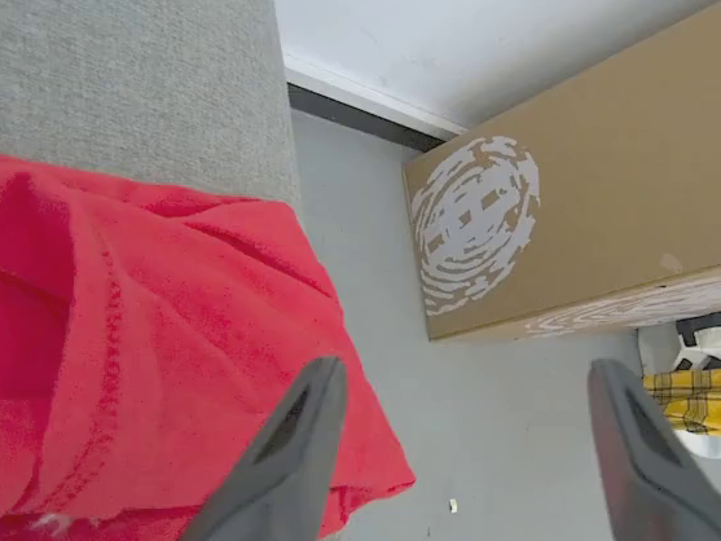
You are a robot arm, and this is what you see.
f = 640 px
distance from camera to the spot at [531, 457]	838 millimetres
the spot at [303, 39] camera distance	671 millimetres
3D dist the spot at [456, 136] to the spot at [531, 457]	447 millimetres
